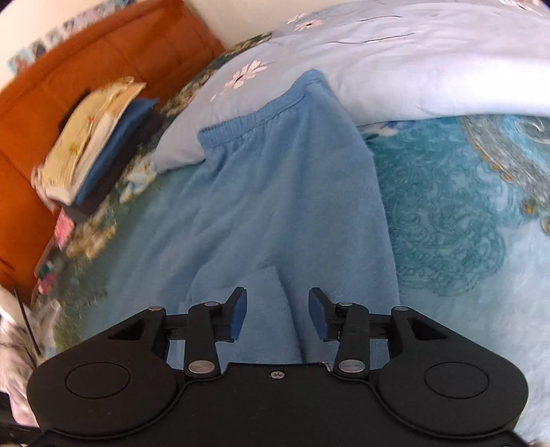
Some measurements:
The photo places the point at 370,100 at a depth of 25 centimetres.
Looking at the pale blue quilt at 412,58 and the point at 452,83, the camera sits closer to the point at 452,83.
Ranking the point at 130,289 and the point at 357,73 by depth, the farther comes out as the point at 130,289.
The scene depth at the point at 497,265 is 13 centimetres.
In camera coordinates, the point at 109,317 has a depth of 29 centimetres.
